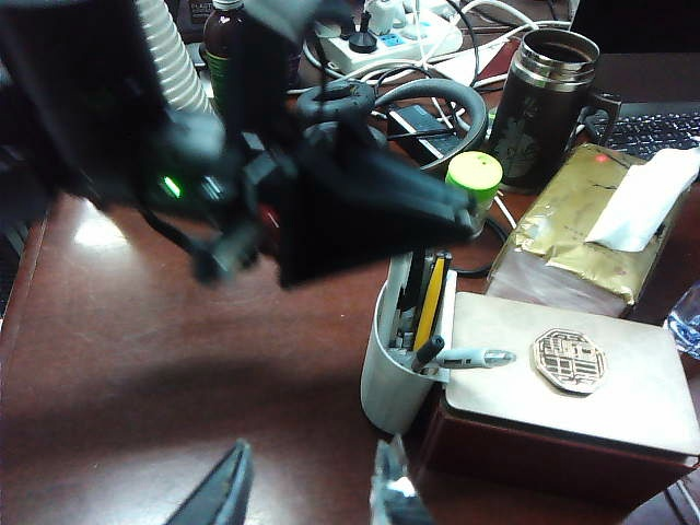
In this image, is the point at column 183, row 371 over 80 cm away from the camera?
nope
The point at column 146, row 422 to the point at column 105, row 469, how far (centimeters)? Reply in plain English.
About 3.9 cm, straight-line.
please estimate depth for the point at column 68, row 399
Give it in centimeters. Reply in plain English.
38.0 cm.
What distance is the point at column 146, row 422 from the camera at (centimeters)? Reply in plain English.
I'd say 37.2 cm.
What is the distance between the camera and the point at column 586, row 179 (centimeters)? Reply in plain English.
Around 44.5 cm.
